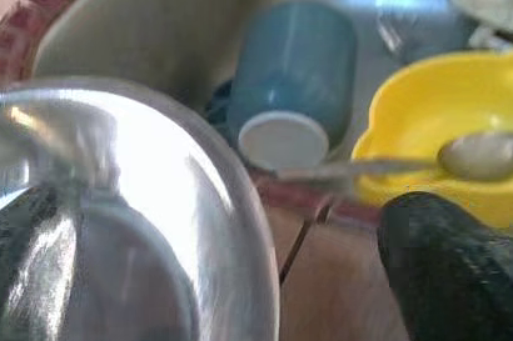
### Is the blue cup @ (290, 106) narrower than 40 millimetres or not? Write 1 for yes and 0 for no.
0

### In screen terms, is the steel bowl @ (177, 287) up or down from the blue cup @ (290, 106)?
down

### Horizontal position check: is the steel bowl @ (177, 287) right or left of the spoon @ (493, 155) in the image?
left

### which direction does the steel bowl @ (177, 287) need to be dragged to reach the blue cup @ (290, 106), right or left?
right

